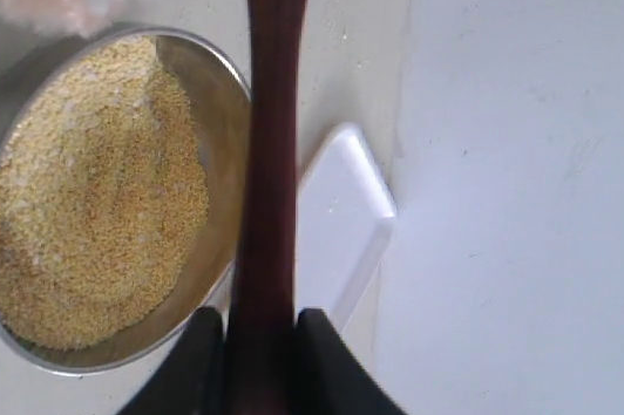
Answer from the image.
To line the gripper up with the wooden spoon, it needs to move 2 mm to the right.
The tray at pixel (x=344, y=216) lies roughly 387 mm from the fingertips.
In the gripper's frame, the wooden spoon sits relative to its pointing line, up or down, at 41 mm up.
